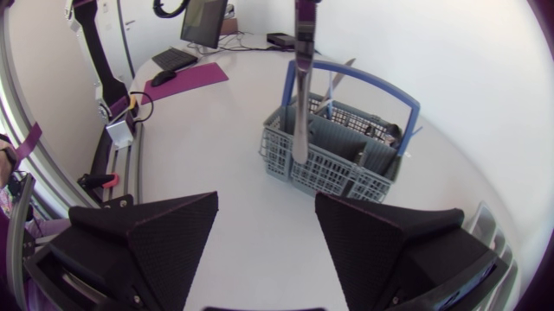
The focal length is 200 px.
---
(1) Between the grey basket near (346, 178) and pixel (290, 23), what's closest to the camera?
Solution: The grey basket near (346, 178) is nearer.
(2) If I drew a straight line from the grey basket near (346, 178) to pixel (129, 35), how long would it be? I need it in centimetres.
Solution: 297.2 centimeters
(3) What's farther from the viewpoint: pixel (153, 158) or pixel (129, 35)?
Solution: Pixel (129, 35) is further away.
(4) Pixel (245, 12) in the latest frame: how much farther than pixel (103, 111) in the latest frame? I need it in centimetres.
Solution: Roughly 135.7 centimeters.
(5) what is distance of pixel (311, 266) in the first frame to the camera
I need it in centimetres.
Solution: About 25.2 centimeters from the camera.
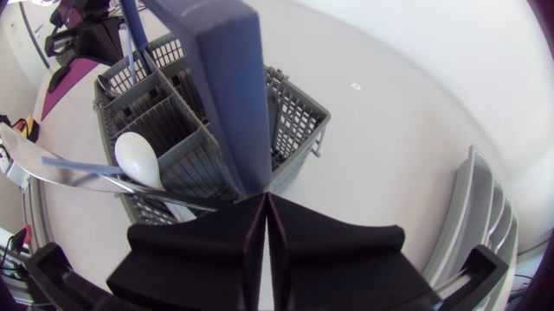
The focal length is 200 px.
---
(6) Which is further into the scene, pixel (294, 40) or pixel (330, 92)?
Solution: Pixel (294, 40) is more distant.
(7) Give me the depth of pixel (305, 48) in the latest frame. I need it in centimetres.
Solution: I'd estimate 38.6 centimeters.
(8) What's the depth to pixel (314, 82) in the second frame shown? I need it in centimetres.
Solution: About 32.7 centimeters from the camera.
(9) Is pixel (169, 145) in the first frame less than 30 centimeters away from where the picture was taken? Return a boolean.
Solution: False
